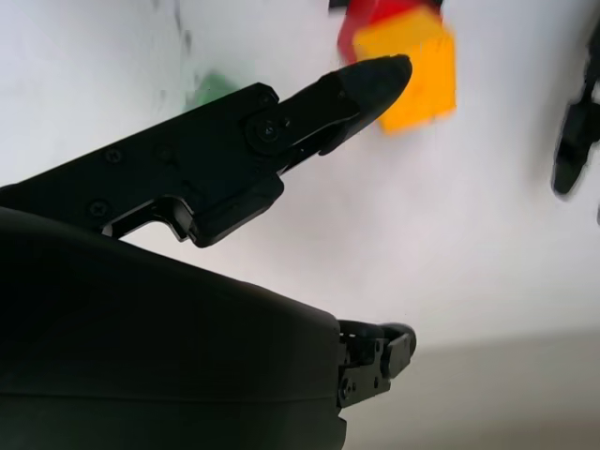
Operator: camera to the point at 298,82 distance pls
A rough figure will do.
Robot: 0.30 m
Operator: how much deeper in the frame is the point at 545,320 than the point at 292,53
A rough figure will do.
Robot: 0.39 m
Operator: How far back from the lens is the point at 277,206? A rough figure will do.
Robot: 0.39 m
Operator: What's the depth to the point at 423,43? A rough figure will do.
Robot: 0.20 m
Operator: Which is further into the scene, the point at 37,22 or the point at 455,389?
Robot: the point at 455,389
